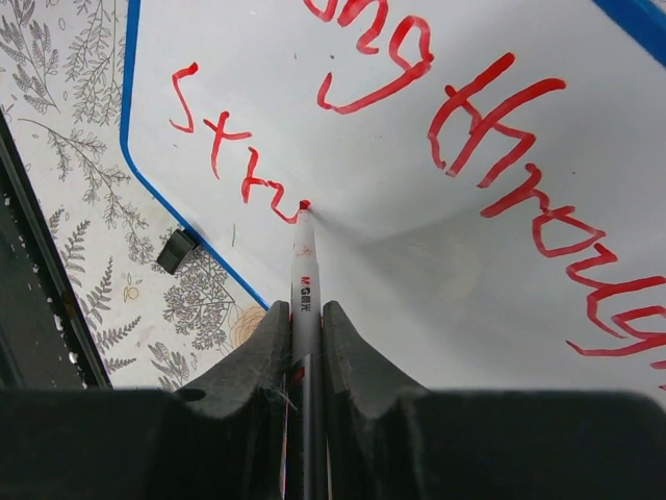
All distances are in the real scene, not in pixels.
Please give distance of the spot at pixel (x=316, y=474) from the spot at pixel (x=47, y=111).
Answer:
Roughly 301 mm in a straight line.
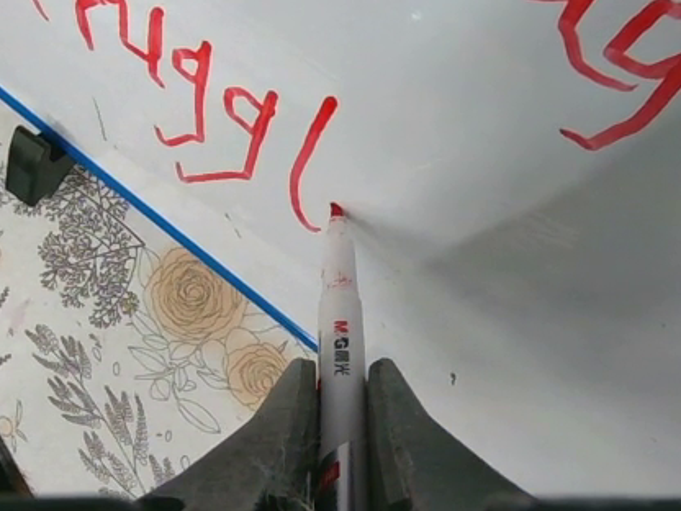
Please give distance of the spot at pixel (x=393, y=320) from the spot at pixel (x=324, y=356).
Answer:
Roughly 64 mm in a straight line.
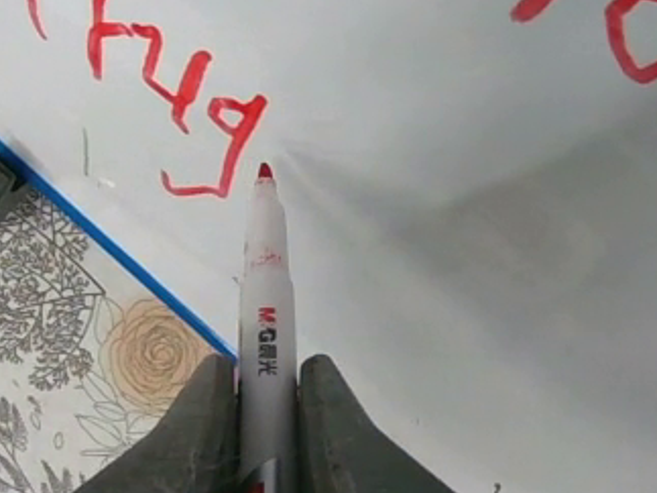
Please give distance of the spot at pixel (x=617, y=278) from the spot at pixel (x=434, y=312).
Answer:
Roughly 46 mm in a straight line.
